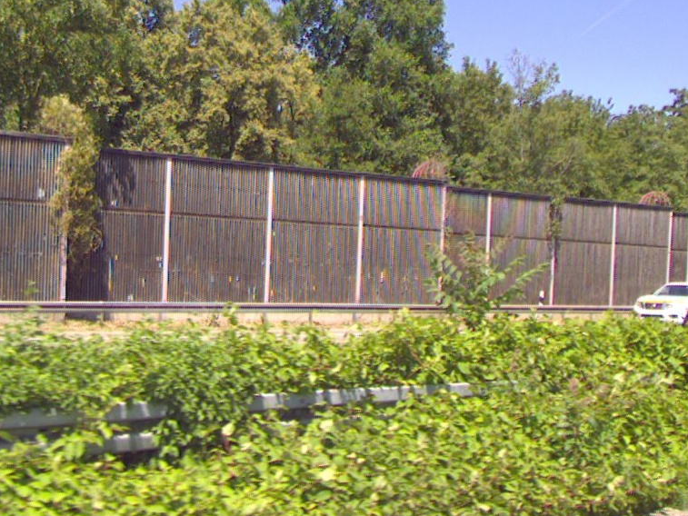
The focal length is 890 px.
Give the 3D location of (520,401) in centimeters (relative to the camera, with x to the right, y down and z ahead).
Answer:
(132, 108, 734)

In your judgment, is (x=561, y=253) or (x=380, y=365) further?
(x=561, y=253)

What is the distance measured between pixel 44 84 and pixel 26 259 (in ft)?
30.8

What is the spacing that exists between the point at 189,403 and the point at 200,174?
25.2m

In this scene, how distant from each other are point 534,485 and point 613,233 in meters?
41.2

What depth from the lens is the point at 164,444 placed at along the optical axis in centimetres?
538

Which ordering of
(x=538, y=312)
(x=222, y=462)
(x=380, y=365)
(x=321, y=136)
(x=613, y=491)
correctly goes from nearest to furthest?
(x=222, y=462) → (x=613, y=491) → (x=380, y=365) → (x=538, y=312) → (x=321, y=136)

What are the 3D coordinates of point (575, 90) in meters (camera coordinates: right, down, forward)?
(19.05, -13.66, 81.78)

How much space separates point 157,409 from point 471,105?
162ft

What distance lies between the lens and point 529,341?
314 inches

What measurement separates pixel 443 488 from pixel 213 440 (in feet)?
4.64

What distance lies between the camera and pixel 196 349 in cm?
566

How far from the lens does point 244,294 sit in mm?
31321

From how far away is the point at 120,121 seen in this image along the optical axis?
43947 mm

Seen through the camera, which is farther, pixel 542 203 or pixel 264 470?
pixel 542 203

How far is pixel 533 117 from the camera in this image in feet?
146

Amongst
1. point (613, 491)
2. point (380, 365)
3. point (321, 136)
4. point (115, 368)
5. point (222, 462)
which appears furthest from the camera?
point (321, 136)

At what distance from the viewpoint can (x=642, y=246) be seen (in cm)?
4689

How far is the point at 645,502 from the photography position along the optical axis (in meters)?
6.72

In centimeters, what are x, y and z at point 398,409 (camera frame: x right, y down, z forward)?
(37, 106, 667)

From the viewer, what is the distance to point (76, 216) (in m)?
25.9

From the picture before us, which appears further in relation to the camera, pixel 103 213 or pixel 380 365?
pixel 103 213

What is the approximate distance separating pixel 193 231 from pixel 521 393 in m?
24.1
